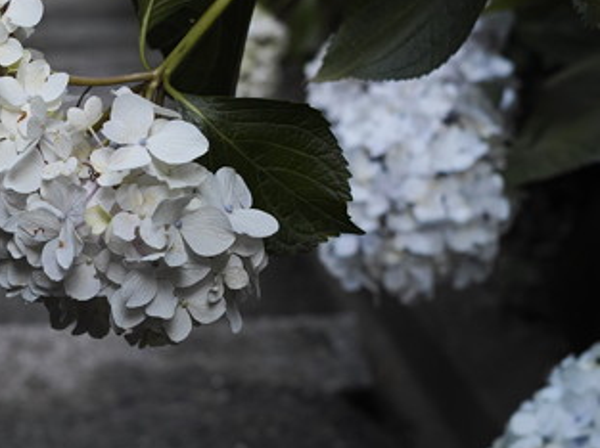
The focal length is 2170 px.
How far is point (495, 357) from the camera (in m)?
1.643
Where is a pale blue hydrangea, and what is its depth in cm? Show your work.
Pixel: (422, 171)
Edges: (393, 295), (482, 22)
Size in pixels = √((482 - 393)² + (295 - 22)²) = 287 px
Actual size ≈ 16.6 cm
Distance = focal length · actual size / size in pixels = 2170 · 16.6 / 287 = 125.5 cm
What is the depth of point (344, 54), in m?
1.018
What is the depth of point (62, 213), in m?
0.793
